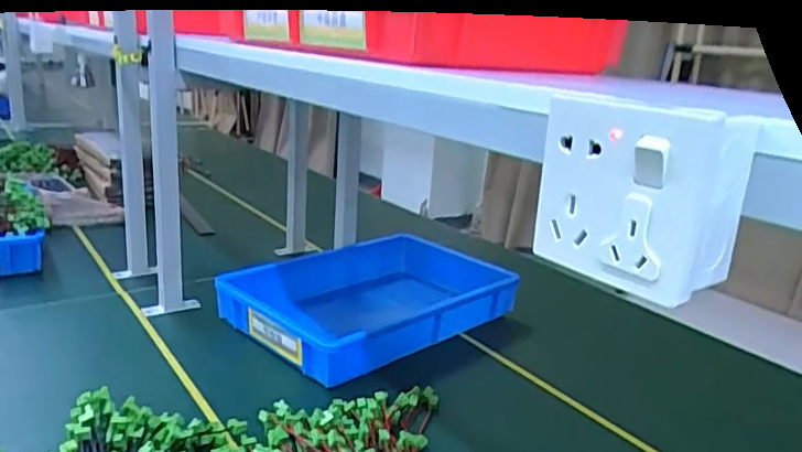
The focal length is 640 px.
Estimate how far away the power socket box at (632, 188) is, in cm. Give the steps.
Edge pixels: (539, 186), (741, 213)
Physical span ~ 10.0 cm
Span in pixels = sqrt((741 - 539)**2 + (213 - 186)**2) = 204 px
Distance from the camera = focal length * physical span / span in pixels = 640 * 10.0 / 204 = 31.4 cm
